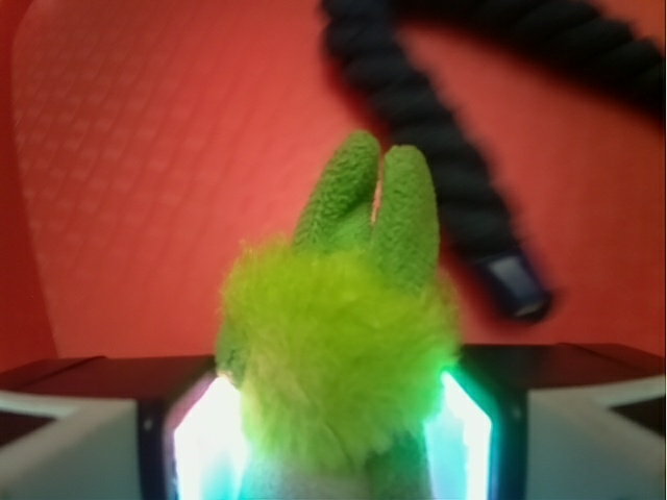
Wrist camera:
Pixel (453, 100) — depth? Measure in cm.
approx. 8.7 centimetres
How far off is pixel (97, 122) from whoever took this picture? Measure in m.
approx. 0.104 metres
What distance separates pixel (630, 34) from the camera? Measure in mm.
approx. 73 millimetres
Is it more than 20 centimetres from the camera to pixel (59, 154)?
no
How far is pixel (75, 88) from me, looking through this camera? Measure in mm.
approx. 109 millimetres
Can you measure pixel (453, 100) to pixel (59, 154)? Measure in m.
approx. 0.118 metres
